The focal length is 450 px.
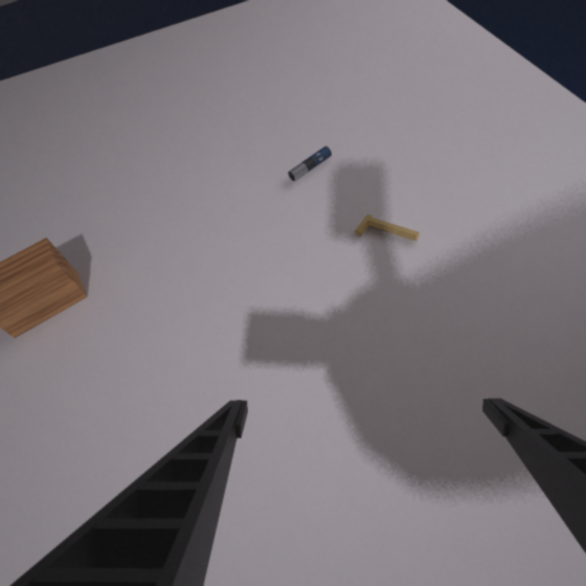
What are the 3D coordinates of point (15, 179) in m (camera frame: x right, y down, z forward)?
(-0.308, -0.126, 0.494)

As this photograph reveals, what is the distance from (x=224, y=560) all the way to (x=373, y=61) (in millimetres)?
493

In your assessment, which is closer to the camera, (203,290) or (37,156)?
(203,290)

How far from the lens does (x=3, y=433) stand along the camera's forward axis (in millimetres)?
299

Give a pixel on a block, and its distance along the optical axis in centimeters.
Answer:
(36, 287), 33.2 centimeters

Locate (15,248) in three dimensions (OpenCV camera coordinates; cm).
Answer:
(-26.1, -4.2, 41.9)

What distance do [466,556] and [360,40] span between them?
21.00 inches

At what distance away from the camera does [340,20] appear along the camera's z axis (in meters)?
0.575

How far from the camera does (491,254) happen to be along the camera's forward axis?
30.9 cm

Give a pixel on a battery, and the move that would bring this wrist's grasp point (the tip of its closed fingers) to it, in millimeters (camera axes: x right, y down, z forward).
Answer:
(310, 163), offset (-9, -153, 242)

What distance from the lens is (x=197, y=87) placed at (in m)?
0.541

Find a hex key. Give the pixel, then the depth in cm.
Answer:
(385, 227), 33.6 cm

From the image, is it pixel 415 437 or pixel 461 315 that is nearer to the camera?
pixel 415 437

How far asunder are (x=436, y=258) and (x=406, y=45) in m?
0.318

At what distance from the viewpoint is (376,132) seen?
1.370 ft

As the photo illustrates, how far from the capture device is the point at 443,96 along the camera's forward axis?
431 mm

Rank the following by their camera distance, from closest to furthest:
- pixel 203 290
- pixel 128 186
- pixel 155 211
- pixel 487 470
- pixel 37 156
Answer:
1. pixel 487 470
2. pixel 203 290
3. pixel 155 211
4. pixel 128 186
5. pixel 37 156

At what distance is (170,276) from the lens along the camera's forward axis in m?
0.357

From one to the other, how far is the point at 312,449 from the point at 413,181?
0.232 m

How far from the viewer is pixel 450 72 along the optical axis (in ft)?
1.487
